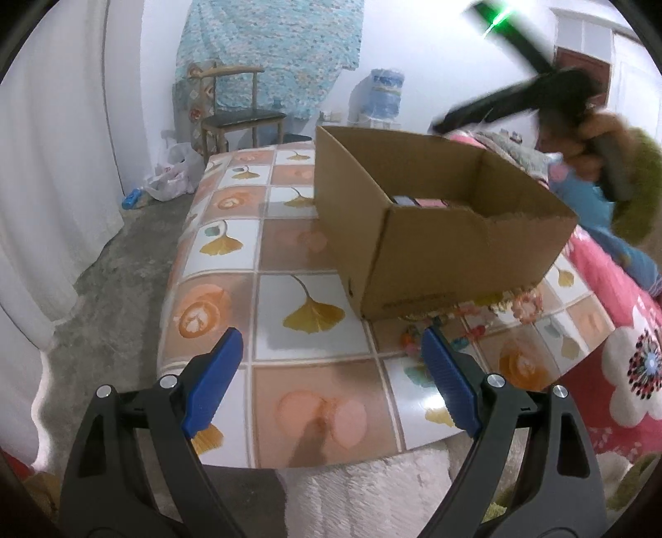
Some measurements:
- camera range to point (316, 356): 195 millimetres
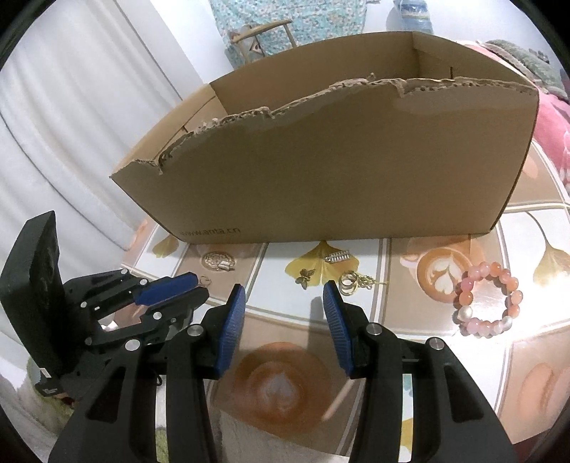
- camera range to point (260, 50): 1321 millimetres
